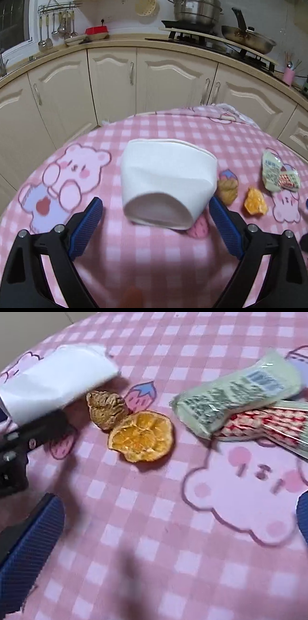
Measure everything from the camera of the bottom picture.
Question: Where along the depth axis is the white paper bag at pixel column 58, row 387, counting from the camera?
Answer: Close to 200 millimetres.

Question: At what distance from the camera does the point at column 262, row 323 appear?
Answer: Approximately 194 millimetres.

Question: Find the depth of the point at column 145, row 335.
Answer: 238 millimetres from the camera.

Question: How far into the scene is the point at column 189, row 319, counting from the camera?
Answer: Close to 226 millimetres.

